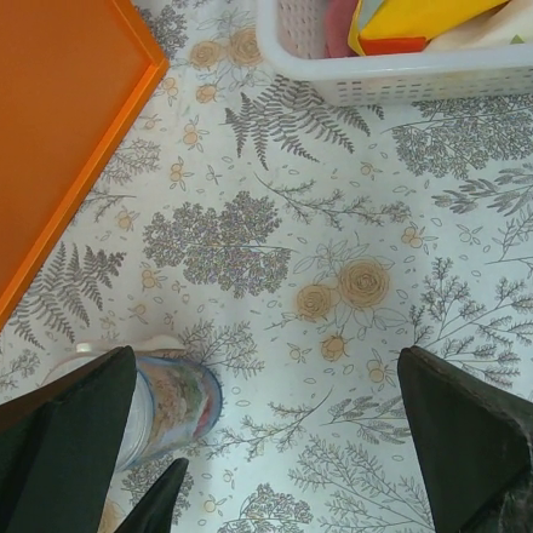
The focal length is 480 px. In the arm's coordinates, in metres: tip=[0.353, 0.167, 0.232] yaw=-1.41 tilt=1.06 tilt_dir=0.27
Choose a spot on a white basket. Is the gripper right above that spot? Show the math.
White basket: pixel (291, 24)
Going straight down, the gripper lands at: (327, 371)
Offset right in the picture ≈ -0.013 m
Offset up in the picture ≈ 0.240 m
Picture right, in the arm's axes = (cos(yaw), sin(yaw)) = (cos(-1.41), sin(-1.41)) = (0.160, -0.987)
Picture up, in the arm's axes = (-sin(yaw), cos(yaw)) = (0.987, 0.160)
Move = offset right * picture right + offset up * picture up = -0.013 * (0.160, -0.987) + 0.240 * (0.987, 0.160) = (0.235, 0.051) m
New position = tip + move = (0.353, 0.167) + (0.235, 0.051) = (0.588, 0.218) m
Length of the move = sqrt(0.235^2 + 0.051^2) = 0.240 m
Lined up (within 0.02 m)? 0.240 >= 0.02, so no
